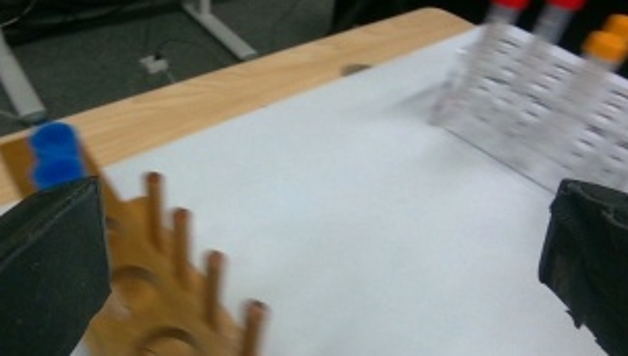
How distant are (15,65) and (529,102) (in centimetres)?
152.1

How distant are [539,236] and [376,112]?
0.170 meters

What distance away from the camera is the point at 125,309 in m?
0.154

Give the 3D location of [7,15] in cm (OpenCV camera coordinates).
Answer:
(-112.2, -59.6, 156.0)

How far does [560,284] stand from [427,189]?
0.275 meters

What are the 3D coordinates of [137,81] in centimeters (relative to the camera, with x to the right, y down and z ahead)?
(-58.0, -31.7, 144.0)

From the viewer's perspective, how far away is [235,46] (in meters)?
1.639

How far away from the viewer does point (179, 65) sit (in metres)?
1.546

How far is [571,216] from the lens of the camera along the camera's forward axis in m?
0.082

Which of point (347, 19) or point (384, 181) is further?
point (347, 19)

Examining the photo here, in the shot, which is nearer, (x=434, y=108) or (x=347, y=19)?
(x=434, y=108)

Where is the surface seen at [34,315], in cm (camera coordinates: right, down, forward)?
(-4.1, 2.0, 6.3)

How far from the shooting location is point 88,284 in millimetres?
78

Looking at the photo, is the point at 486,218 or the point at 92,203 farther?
the point at 486,218

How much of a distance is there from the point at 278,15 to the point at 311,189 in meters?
1.755

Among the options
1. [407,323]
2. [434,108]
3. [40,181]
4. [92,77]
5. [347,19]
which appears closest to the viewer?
[40,181]

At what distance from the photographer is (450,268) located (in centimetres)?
30.4

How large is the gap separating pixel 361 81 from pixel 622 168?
0.229 metres

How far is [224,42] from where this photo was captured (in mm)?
1655

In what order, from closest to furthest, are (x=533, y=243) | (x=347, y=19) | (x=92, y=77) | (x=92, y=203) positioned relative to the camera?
(x=92, y=203)
(x=533, y=243)
(x=92, y=77)
(x=347, y=19)

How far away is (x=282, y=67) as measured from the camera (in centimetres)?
49.2

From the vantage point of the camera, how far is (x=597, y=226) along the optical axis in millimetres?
77

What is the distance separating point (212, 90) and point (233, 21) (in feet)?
4.984
